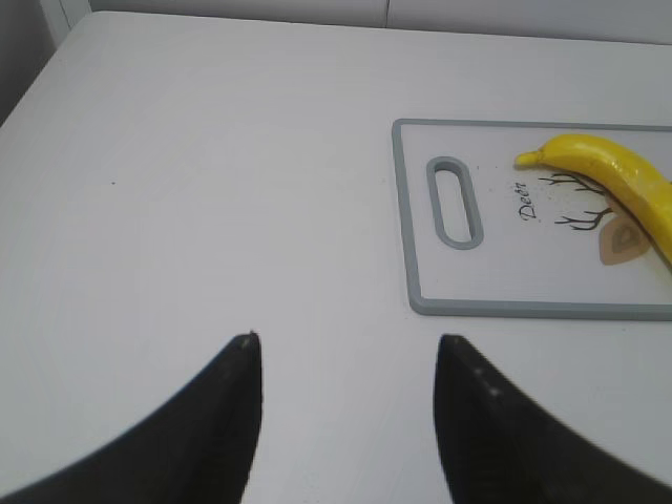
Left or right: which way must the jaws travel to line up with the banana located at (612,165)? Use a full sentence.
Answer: To grasp the banana located at (612,165), the jaws have to slide right.
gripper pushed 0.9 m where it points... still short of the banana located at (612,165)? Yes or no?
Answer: No
